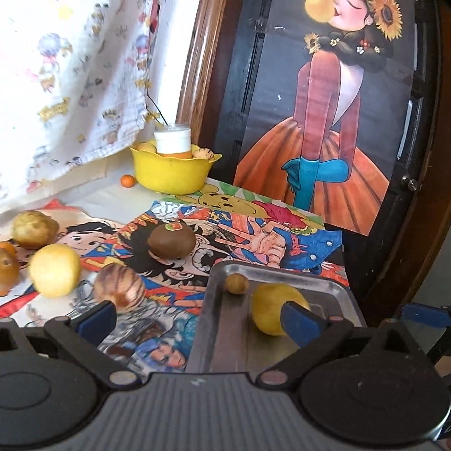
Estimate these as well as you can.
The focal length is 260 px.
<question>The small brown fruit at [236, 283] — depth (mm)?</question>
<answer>Roughly 305 mm.</answer>
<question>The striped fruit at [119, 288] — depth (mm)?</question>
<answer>Roughly 227 mm.</answer>
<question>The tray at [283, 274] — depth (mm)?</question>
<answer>Roughly 348 mm.</answer>
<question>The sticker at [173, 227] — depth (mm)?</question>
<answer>Roughly 340 mm.</answer>
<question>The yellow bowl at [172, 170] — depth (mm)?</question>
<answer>Roughly 529 mm.</answer>
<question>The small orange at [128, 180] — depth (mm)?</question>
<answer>Roughly 584 mm.</answer>
